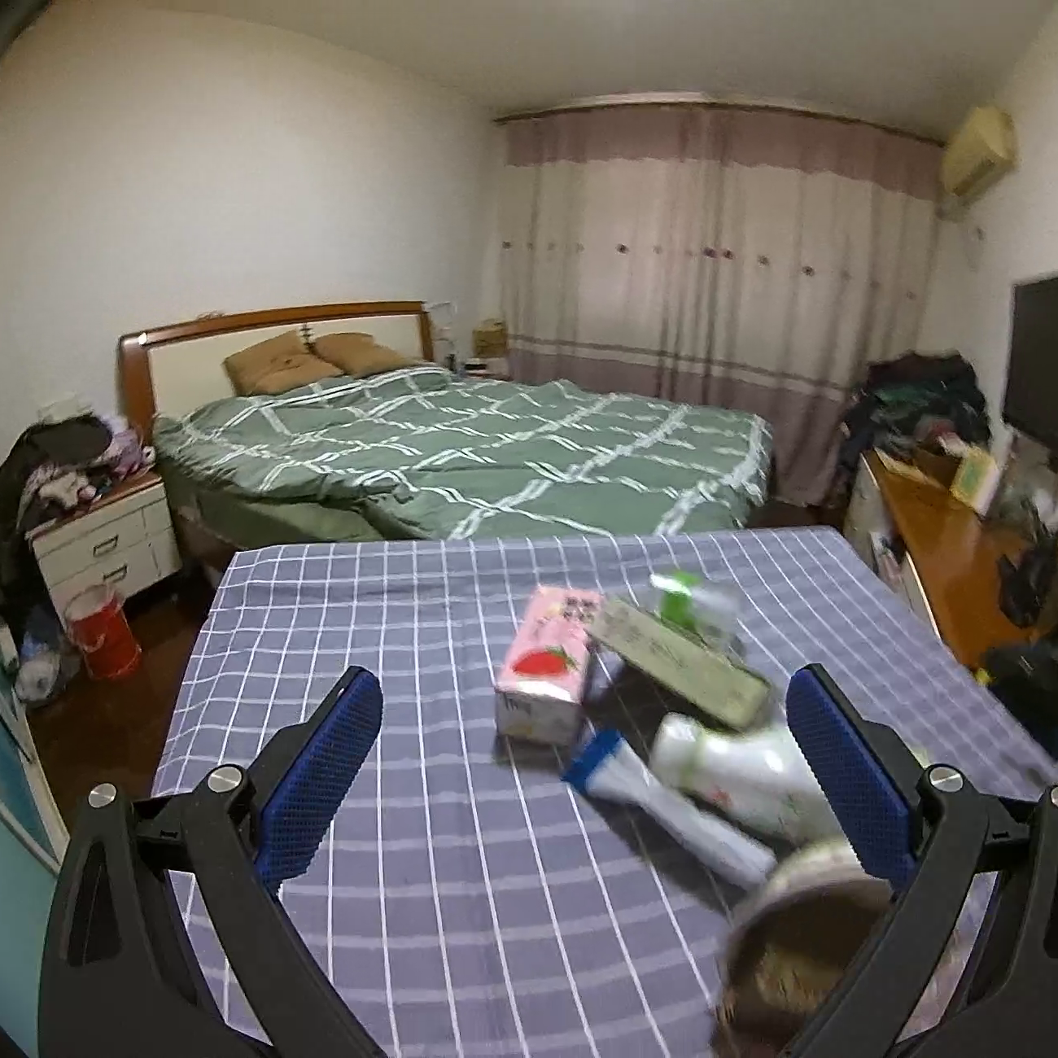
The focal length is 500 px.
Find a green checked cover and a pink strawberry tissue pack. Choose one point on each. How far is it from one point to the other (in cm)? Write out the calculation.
Green checked cover: at (430, 453), depth ≈ 135.1 cm
Pink strawberry tissue pack: at (544, 674), depth ≈ 28.3 cm
Offset across the image ≈ 50.1 cm
Depth offset = 135.1 − 28.3 = 106.8 cm
Total distance = √(offset across the image² + depth offset²) = √(50.1² + 106.8²) = 118.0 cm
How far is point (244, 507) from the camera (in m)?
1.140
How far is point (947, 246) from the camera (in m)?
1.987
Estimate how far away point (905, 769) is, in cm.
6.6
